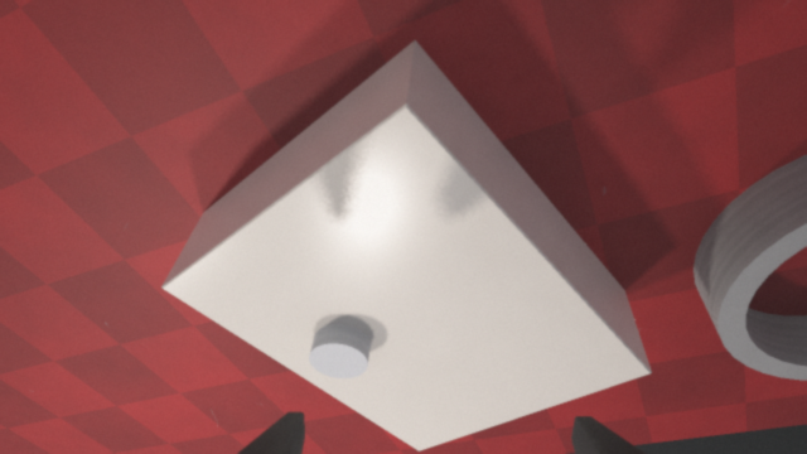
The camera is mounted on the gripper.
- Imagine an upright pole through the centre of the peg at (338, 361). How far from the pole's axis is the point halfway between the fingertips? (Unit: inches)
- 1.6in
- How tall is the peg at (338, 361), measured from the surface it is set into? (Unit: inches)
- 0.3in
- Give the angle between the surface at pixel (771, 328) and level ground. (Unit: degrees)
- 90 degrees
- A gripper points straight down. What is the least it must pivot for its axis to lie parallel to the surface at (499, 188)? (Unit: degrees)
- 0 degrees
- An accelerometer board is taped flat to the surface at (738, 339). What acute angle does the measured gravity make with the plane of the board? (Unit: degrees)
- 90 degrees
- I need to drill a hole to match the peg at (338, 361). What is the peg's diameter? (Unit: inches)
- 0.8in
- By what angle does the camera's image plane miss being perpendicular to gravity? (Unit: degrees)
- 41 degrees
